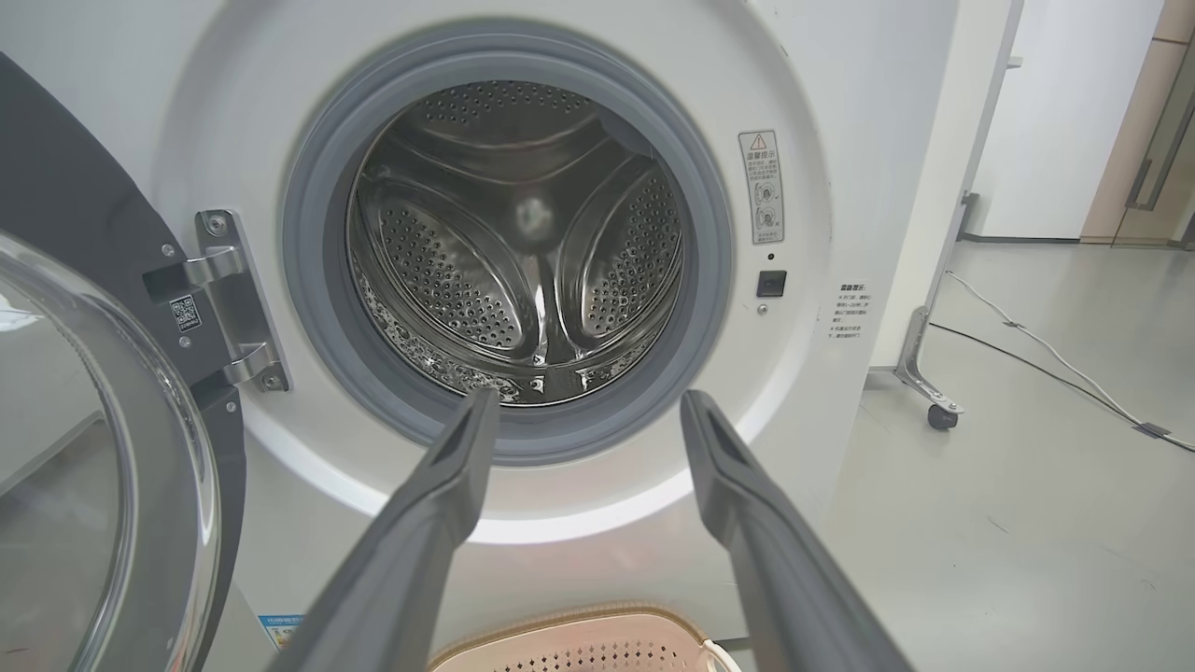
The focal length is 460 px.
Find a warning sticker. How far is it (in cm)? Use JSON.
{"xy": [757, 143], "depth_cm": 28.1}
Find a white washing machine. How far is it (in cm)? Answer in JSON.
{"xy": [666, 124], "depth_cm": 29.0}
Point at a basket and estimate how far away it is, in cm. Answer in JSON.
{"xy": [574, 631], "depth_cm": 41.8}
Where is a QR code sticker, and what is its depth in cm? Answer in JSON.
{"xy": [184, 309], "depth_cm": 26.4}
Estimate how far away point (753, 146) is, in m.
0.28
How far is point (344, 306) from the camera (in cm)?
34.4
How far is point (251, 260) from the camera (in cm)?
30.4
